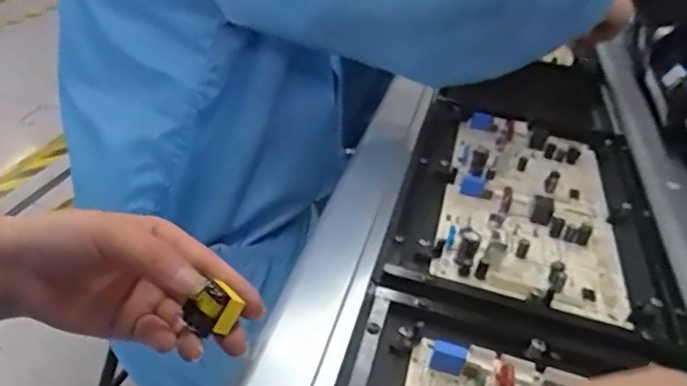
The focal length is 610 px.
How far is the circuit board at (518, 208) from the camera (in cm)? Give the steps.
Edges: (432, 245), (629, 300)
Actual span: about 17.1 cm
Apparent span = sqrt((629 - 432)^2 + (300 - 245)^2) = 205 px
Distance from the camera = focal length * actual span / apparent span = 610 * 17.1 / 205 = 50.9 cm
